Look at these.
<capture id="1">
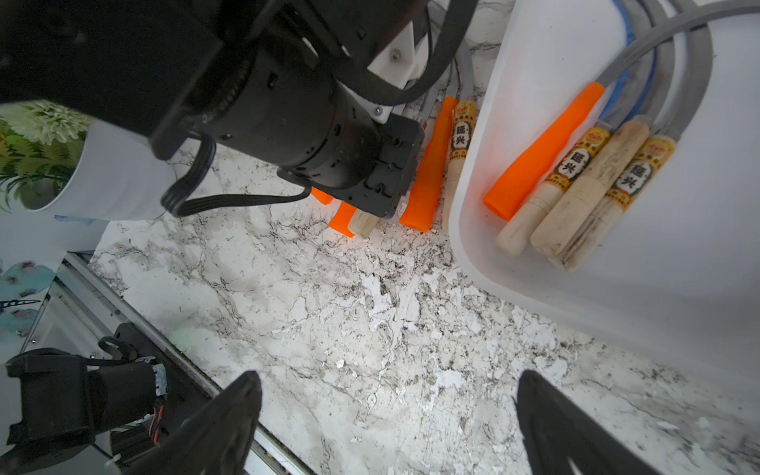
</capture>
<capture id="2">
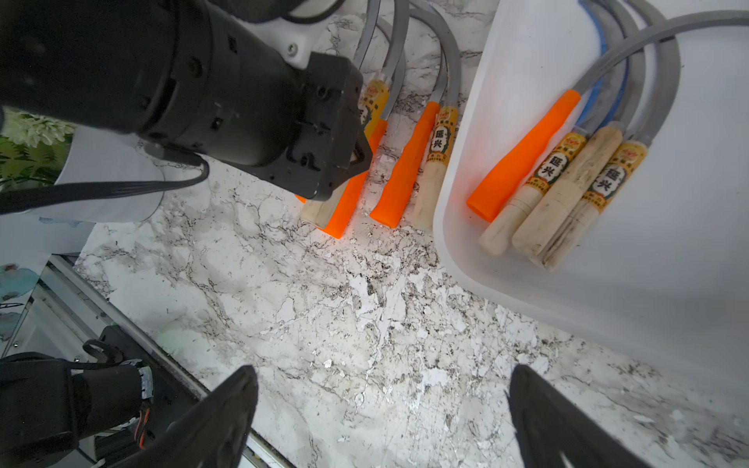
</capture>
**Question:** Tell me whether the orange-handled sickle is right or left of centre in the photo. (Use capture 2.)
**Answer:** Right.

